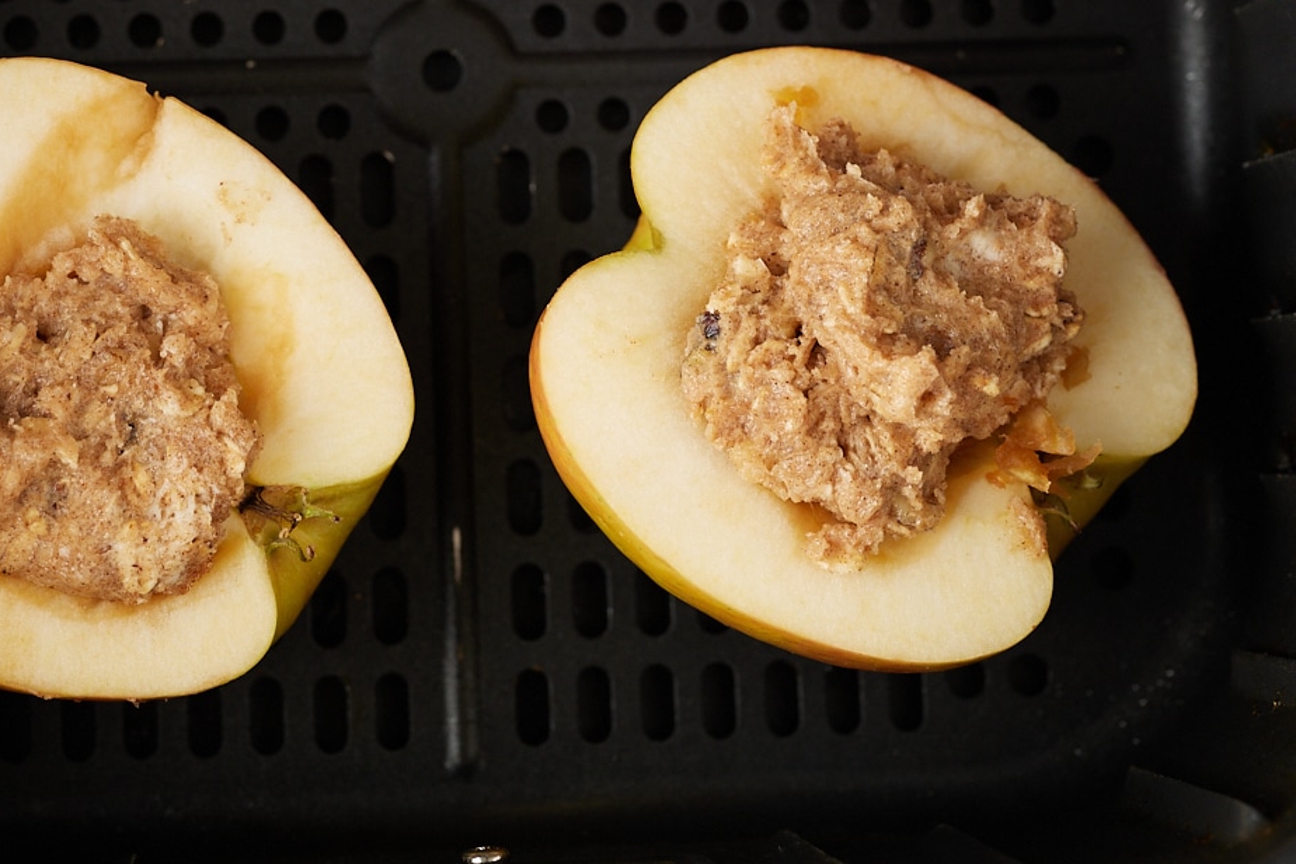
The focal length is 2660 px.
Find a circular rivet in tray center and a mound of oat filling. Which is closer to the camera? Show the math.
Circular rivet in tray center: pixel (441, 68), depth ≈ 33.8 cm
Mound of oat filling: pixel (881, 335), depth ≈ 29.5 cm
Depths: 29.5 < 33.8
Answer: mound of oat filling
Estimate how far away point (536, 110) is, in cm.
33.8
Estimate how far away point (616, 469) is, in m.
0.306
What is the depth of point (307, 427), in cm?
31.0
